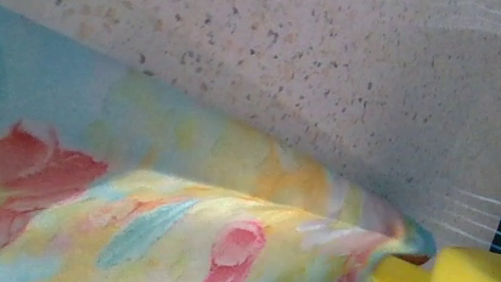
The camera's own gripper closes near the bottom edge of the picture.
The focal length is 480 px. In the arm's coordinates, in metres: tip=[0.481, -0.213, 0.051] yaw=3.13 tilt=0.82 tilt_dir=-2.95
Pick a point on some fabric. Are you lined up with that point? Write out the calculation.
Fabric: at (148, 244)
Where the gripper would land if it went straight down: (109, 216)
Offset right in the image ≈ 0.012 m
Offset up in the image ≈ -0.014 m
Image right, in the arm's axes = (cos(yaw), sin(yaw)) = (cos(3.13), sin(3.13)) = (-1.000, 0.012)
Image up, in the arm's axes = (-sin(yaw), cos(yaw)) = (-0.012, -1.000)
Move = offset right × image right + offset up × image up = 0.012 × (-1.000, 0.012) + (-0.014) × (-0.012, -1.000) = (-0.012, 0.014) m
Target = tip + move = (0.481, -0.213) + (-0.012, 0.014) = (0.469, -0.199) m
Length of the move = √((-0.012)² + 0.014²) = 0.018 m
Lined up (within 0.02 m)? 0.018 < 0.02, so yes
